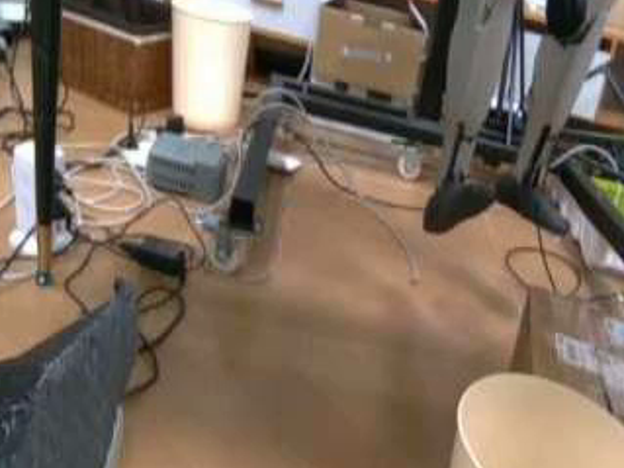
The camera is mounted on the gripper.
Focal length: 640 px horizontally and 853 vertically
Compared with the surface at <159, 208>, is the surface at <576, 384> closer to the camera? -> Yes
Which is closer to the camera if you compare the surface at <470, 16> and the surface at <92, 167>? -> The surface at <470, 16>
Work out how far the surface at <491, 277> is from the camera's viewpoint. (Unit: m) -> About 1.61m
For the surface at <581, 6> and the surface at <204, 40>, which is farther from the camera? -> The surface at <204, 40>
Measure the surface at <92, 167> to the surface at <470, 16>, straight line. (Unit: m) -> About 1.00m
